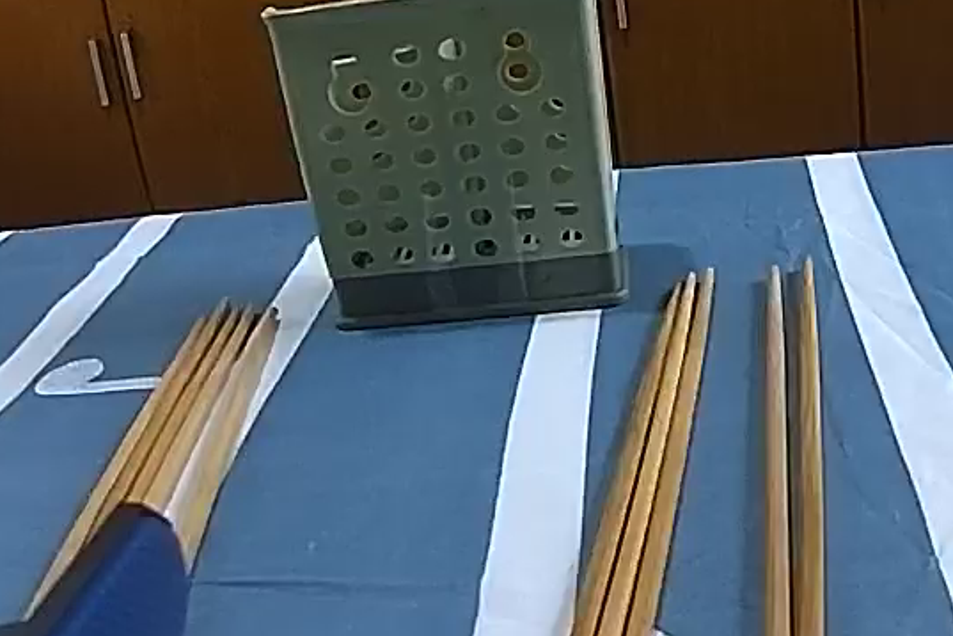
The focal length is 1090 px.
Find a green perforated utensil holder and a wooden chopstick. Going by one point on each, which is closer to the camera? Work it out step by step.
Green perforated utensil holder: at (451, 100), depth ≈ 42.7 cm
Wooden chopstick: at (639, 413), depth ≈ 37.5 cm
Comparison: 37.5 < 42.7
Closer to the camera: wooden chopstick
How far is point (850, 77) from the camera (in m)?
1.632
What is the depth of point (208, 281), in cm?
52.8
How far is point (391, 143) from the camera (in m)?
0.433
